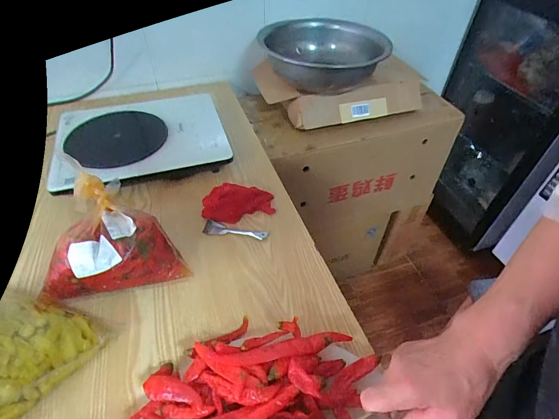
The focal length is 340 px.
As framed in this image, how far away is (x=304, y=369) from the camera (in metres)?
0.415

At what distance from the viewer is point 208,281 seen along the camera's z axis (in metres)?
0.557

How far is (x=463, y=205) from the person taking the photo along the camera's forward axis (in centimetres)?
140.5

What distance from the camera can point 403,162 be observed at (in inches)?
40.27

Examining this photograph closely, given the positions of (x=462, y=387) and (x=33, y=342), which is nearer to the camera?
(x=462, y=387)

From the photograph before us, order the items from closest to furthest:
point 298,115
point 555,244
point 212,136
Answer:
point 555,244, point 212,136, point 298,115

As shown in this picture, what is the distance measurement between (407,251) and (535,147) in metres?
0.585

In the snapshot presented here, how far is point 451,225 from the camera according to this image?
4.675 feet

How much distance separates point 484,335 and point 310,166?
0.666 meters

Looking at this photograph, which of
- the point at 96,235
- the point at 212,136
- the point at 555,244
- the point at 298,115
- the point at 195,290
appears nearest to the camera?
the point at 555,244

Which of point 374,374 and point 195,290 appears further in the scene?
point 195,290

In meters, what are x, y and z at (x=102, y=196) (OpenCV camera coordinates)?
(-0.277, -0.021, 0.526)

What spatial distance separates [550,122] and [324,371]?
115.0cm

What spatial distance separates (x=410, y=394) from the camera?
12.29 inches

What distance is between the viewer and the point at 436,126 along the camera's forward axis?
0.966 meters

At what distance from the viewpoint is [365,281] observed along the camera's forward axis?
1.340 meters

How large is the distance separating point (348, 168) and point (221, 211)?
0.450 meters

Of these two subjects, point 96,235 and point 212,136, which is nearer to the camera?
point 96,235

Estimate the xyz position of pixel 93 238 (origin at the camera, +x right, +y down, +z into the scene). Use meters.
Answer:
(-0.261, 0.041, 0.472)

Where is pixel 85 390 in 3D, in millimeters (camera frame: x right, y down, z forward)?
(-245, 228, 425)

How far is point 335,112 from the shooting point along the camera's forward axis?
0.900m

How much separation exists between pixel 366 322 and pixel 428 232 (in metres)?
0.465

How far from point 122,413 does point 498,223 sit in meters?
1.455
